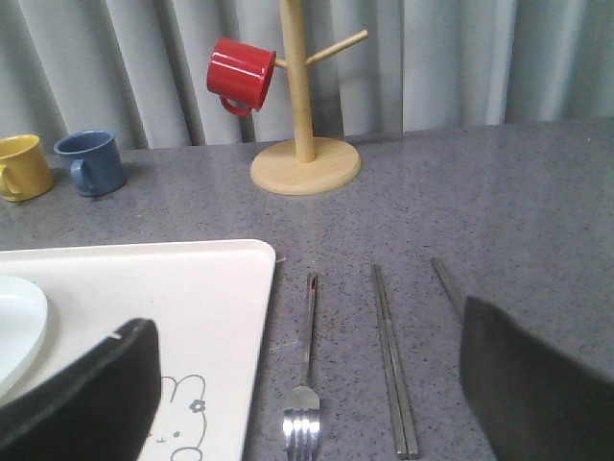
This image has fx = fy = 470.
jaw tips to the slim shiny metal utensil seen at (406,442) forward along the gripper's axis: 13.9 cm
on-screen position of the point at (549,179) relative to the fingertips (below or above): above
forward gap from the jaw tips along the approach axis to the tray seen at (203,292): 29.2 cm
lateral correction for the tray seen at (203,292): left
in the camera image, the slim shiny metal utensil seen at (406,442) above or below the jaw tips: below
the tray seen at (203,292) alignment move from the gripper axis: left: 9.9 cm; down: 14.9 cm
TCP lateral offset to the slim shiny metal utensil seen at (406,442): right: 6.2 cm
